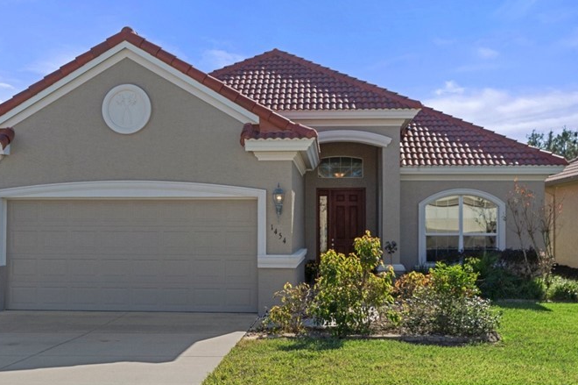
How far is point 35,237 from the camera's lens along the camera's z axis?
11953mm

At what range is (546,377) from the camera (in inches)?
277

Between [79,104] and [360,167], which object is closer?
[79,104]

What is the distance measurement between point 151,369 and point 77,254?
509 cm

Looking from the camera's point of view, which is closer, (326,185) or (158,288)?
(158,288)

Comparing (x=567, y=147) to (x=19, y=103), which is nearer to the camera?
(x=19, y=103)

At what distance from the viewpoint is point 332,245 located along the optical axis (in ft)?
56.7

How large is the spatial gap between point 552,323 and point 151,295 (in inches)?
297

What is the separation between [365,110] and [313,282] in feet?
15.4

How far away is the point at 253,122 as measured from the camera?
11467mm

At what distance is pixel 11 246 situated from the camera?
39.1 ft

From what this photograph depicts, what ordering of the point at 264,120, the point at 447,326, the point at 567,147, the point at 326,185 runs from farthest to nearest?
the point at 567,147 → the point at 326,185 → the point at 264,120 → the point at 447,326

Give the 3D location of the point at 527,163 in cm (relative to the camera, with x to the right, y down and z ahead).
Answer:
(642, -77, 1643)

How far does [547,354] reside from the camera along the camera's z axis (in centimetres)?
829

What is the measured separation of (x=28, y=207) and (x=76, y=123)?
6.57 ft

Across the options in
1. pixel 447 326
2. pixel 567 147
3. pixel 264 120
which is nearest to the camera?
pixel 447 326

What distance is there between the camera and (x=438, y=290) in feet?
31.9

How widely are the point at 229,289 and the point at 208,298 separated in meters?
0.46

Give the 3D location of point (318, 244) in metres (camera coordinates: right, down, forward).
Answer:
(0.84, 1.49, 17.23)

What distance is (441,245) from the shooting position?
16.6 m

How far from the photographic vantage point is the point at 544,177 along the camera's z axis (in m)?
16.6

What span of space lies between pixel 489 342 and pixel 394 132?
26.2 feet

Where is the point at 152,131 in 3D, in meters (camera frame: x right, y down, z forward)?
(-2.63, -1.18, 11.55)
